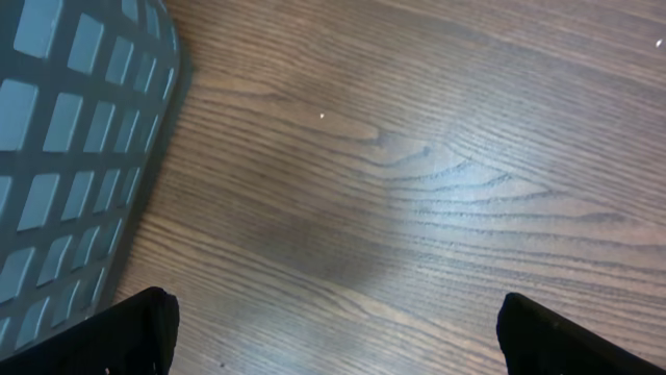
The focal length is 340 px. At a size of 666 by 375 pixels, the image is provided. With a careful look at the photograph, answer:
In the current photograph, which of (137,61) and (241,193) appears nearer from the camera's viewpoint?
(137,61)

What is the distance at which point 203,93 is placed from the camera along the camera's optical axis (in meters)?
0.26

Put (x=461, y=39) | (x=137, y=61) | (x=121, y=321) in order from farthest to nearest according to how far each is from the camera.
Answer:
1. (x=461, y=39)
2. (x=137, y=61)
3. (x=121, y=321)

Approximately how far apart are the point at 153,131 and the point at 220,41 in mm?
90

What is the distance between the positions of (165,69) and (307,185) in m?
0.12

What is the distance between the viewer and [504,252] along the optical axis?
0.817 feet

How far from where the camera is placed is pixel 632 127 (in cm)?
23.7

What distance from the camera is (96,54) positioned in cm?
14.7

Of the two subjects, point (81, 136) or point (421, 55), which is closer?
point (81, 136)

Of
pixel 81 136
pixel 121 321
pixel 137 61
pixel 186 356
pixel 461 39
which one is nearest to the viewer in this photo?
pixel 121 321

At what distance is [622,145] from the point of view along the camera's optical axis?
238 mm

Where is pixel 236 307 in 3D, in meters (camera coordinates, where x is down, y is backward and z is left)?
(0.095, -0.267, 0.077)

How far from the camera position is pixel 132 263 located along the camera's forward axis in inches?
10.71

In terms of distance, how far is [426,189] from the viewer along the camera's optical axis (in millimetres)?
251

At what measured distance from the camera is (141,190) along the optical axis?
242 mm

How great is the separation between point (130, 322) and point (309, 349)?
211 millimetres

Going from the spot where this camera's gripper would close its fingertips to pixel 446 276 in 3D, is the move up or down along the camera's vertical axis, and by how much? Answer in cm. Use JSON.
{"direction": "down", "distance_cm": 3.2}

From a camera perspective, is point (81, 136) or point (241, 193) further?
point (241, 193)

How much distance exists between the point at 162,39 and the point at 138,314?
0.566 feet

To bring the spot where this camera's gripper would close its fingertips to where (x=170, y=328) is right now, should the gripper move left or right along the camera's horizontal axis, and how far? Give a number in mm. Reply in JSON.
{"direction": "left", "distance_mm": 47}

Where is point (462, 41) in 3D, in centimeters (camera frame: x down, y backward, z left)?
(-10.7, -24.4, -9.3)

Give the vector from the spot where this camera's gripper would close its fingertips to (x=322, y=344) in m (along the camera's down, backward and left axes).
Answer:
(0.088, -0.168, 0.008)

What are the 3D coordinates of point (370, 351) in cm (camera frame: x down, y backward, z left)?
(12.6, -26.1, -2.9)

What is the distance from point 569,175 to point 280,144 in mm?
213

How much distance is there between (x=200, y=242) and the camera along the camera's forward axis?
0.875 ft

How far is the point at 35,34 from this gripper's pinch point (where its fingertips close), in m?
0.14

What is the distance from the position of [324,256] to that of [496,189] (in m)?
0.14
